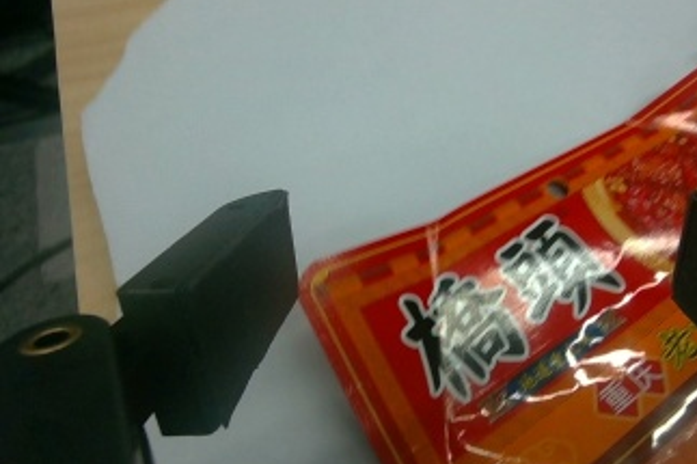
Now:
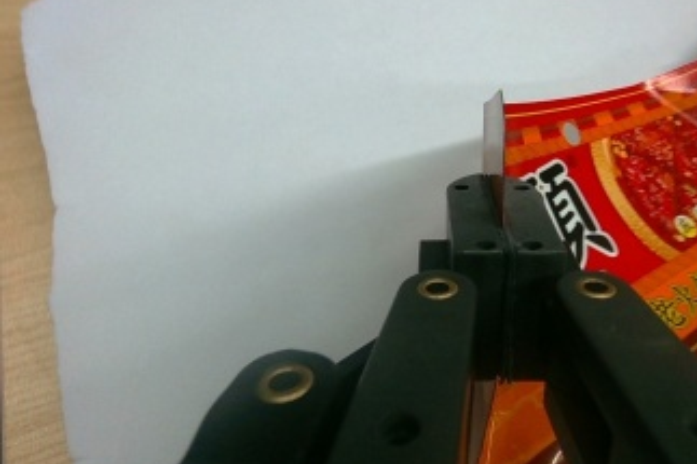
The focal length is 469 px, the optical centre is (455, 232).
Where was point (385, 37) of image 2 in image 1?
[398, 76]
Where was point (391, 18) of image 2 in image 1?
[403, 55]
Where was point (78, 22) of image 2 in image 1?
[126, 113]
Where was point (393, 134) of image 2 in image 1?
[413, 173]
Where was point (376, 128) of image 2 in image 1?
[396, 169]
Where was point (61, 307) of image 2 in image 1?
hidden
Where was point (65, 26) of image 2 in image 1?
[116, 119]
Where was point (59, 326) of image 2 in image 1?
hidden
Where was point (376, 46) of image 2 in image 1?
[391, 86]
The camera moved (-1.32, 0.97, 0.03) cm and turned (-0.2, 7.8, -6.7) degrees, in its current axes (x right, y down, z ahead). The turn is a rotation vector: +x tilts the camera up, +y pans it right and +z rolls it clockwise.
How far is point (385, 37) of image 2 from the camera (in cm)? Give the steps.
Match in image 1: (398, 76)
Lens distortion: small
Corrected for the turn = (398, 76) rotated by (0.2, -7.8, 6.7) degrees = (351, 61)
Disparity in x = 351 - 385 = -34 px
Pixels from centre = 351 - 455 = -104 px
Depth = (focal length * move right - pixels from centre * move ahead) / disparity = (469 * (-1.32) - (-104) * 0.03) / (-34) = (-619.08 - (-3.12)) / (-34) = -615.96 / (-34) = 18.1 cm
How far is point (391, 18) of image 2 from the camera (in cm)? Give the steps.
Match in image 1: (403, 55)
Lens distortion: small
Corrected for the turn = (403, 55) rotated by (0.2, -7.8, 6.7) degrees = (359, 40)
Disparity in x = 359 - 391 = -32 px
Pixels from centre = 359 - 455 = -96 px
Depth = (focal length * move right - pixels from centre * move ahead) / disparity = (469 * (-1.32) - (-96) * 0.03) / (-32) = (-619.08 - (-2.88)) / (-32) = -616.2 / (-32) = 19.3 cm
